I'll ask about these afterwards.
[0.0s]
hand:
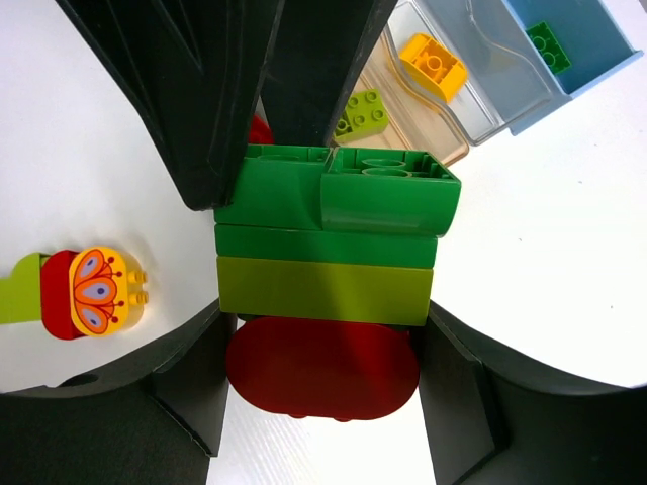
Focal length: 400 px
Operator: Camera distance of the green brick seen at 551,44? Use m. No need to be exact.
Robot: 0.35 m
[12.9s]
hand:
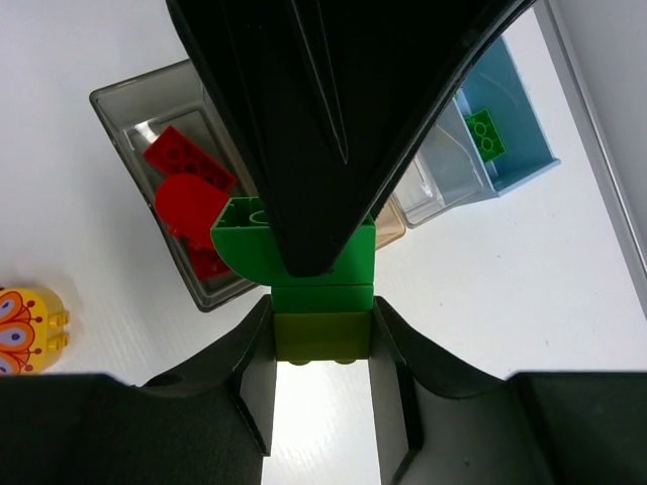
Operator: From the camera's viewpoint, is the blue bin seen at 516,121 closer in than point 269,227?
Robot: nope
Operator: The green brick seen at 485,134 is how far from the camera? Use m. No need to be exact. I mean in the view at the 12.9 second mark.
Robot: 0.39 m
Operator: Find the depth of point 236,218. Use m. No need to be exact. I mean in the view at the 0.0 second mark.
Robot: 0.11 m
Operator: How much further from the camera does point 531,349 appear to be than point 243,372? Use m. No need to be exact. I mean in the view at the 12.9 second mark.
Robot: 0.33 m
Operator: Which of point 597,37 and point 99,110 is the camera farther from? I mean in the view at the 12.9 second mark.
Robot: point 597,37
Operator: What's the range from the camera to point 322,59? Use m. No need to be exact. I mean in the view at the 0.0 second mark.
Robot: 0.12 m
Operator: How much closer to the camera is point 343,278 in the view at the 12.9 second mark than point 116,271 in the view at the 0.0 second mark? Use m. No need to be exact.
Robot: 0.16 m
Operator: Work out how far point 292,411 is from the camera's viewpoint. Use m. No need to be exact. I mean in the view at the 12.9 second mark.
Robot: 0.34 m
